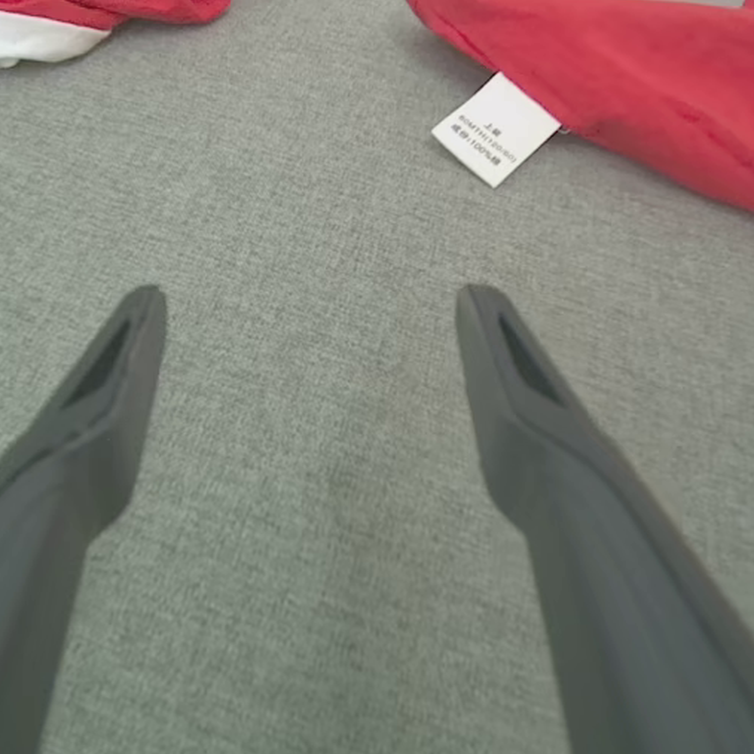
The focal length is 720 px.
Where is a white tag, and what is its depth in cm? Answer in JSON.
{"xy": [503, 124], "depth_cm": 22.2}
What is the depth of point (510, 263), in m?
0.197
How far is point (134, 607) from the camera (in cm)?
13.8
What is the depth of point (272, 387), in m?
0.167
